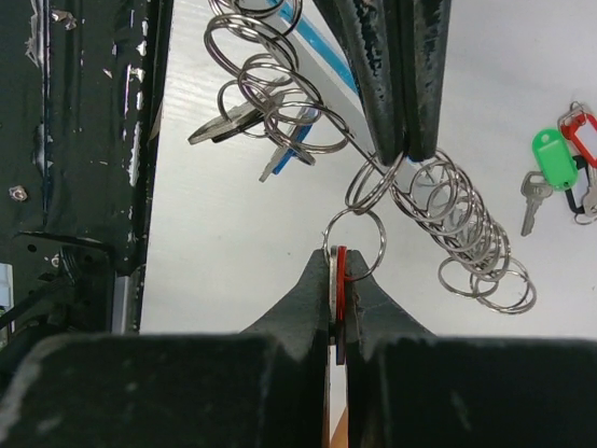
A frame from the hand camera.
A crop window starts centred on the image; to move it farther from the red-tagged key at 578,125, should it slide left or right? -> left
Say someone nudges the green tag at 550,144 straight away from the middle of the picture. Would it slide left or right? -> right
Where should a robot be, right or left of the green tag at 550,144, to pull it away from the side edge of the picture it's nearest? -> left
